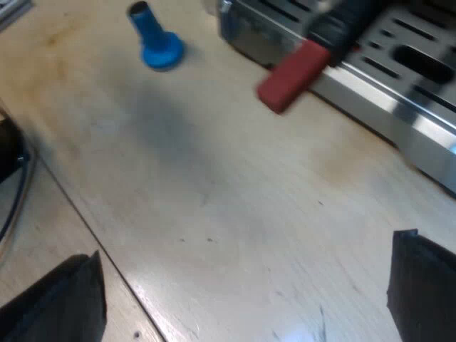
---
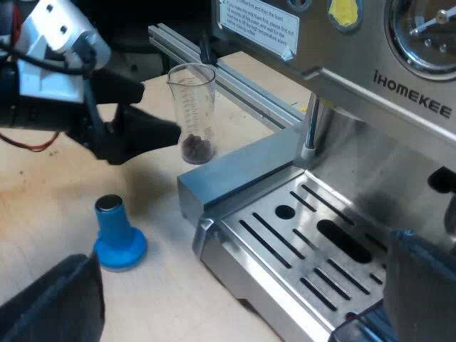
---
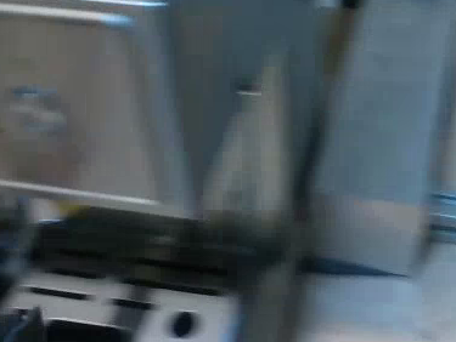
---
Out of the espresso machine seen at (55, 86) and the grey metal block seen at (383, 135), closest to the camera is the espresso machine.
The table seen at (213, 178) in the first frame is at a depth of 0.419 m.
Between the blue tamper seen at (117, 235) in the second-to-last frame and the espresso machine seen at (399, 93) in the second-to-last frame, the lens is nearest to the espresso machine.
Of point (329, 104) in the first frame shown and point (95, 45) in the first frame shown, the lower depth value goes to point (329, 104) in the first frame shown.
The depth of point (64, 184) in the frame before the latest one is 0.515 m.
